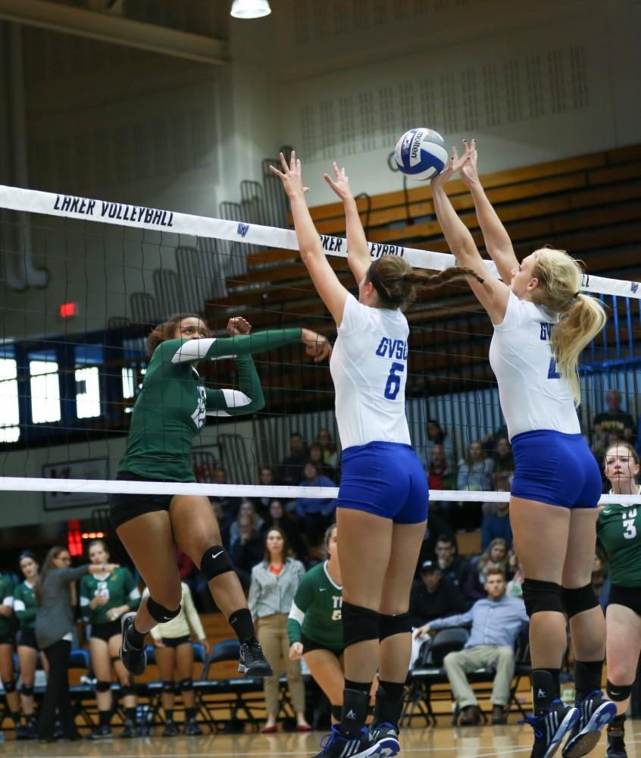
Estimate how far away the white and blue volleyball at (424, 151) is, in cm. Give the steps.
Edge pixels: (393, 154), (448, 154)
Physical size ≈ 27.9 cm
Size in the image = 448 - 393 = 55 px
Focal length ≈ 1190 px
Distance from the camera = focal length · physical size / size in the image = 1190 · 27.9 / 55 = 603.7 cm
